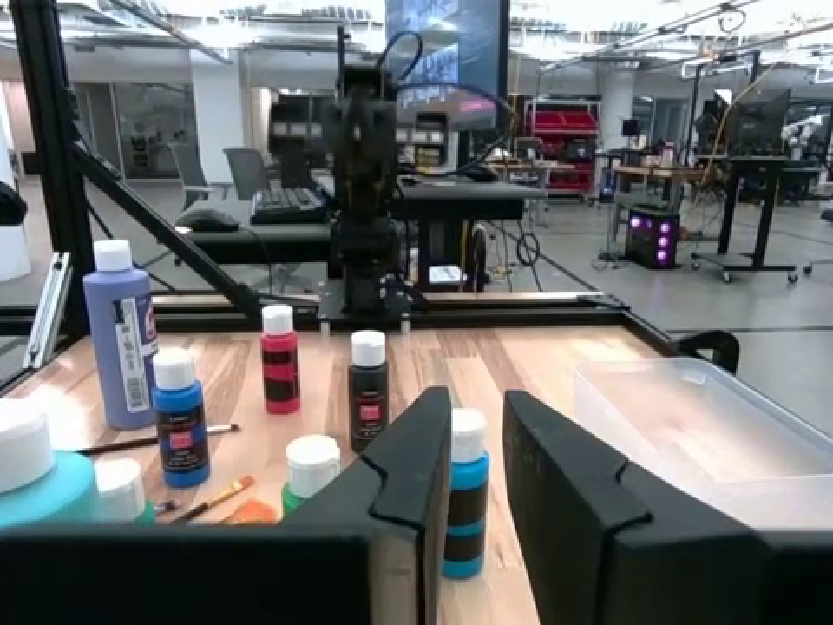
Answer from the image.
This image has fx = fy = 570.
To make the small blue paint bottle located at (465, 539) bump the tall purple-blue bottle located at (118, 285) by a sideways shove, should the shove go rightward or leftward, as the camera sees it?
=> leftward
Would denying that the tall purple-blue bottle located at (118, 285) is to the right of the small blue paint bottle located at (465, 539) be a mistake?
=> no
